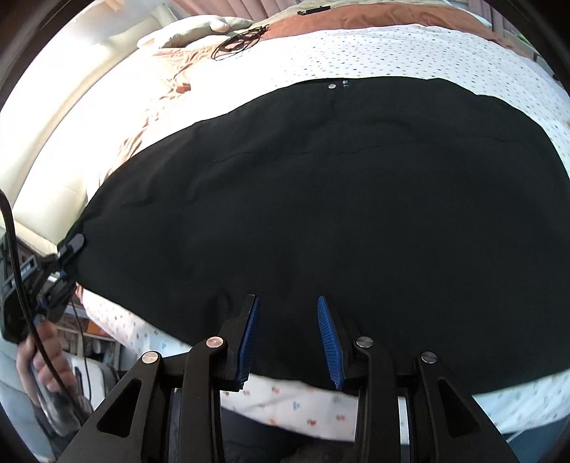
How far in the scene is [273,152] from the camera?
228 millimetres

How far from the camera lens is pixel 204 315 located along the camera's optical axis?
0.573 ft

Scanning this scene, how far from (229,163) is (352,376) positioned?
0.24m

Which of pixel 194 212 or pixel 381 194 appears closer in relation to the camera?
pixel 381 194

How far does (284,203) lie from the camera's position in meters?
0.20

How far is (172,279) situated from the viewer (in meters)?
0.20

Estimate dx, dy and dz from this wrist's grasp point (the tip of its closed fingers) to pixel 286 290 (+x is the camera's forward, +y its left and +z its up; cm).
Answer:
(3.8, 0.3, 0.1)

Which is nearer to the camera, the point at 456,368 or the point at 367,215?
the point at 456,368

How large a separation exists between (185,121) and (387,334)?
0.62 metres

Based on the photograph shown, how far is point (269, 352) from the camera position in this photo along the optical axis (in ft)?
0.50

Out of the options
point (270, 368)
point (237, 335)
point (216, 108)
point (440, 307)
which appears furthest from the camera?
point (216, 108)

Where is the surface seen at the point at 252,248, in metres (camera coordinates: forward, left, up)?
(0.189, 0.032, -0.004)

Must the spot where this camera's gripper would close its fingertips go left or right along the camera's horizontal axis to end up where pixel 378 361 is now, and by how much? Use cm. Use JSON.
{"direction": "right", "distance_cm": 3.1}

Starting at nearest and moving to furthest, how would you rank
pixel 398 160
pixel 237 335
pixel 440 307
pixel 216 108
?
pixel 237 335 < pixel 440 307 < pixel 398 160 < pixel 216 108

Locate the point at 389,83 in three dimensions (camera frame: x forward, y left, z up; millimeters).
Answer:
(226, -145, 231)

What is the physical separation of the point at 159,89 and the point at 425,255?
40.87 inches

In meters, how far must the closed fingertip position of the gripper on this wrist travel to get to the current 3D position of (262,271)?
0.06

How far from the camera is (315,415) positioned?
0.13 m

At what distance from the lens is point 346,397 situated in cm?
12.3

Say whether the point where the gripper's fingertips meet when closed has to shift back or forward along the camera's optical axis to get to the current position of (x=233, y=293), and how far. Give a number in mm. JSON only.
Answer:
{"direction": "forward", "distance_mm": 48}

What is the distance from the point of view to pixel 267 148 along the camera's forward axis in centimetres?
23.1

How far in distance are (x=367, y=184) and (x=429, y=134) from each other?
10.2 centimetres

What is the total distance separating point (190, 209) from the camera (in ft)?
0.76

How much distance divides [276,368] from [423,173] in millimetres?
208

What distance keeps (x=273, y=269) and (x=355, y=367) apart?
0.12 meters

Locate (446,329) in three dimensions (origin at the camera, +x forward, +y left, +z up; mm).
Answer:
(117, -111, -60)

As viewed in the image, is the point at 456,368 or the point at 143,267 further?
the point at 143,267
